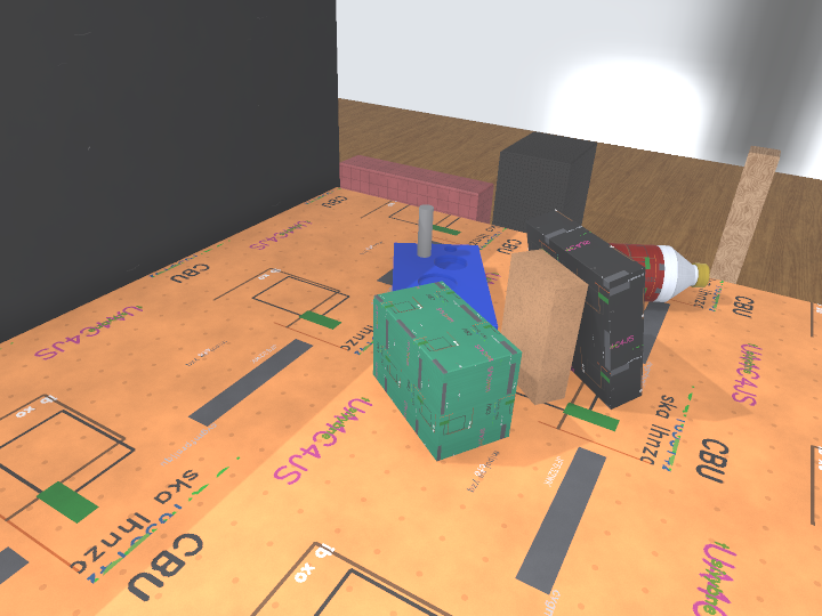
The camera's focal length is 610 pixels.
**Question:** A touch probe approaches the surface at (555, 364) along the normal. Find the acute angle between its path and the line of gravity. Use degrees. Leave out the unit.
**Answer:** 90

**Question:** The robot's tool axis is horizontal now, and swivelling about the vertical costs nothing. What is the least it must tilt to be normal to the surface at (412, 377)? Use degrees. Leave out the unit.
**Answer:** 0

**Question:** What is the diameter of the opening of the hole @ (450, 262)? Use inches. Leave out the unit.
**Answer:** 1.7

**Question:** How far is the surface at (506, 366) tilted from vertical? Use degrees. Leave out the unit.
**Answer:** 0

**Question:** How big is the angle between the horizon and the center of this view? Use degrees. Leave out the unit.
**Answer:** 30

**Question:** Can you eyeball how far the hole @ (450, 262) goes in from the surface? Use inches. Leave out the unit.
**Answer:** 0.4

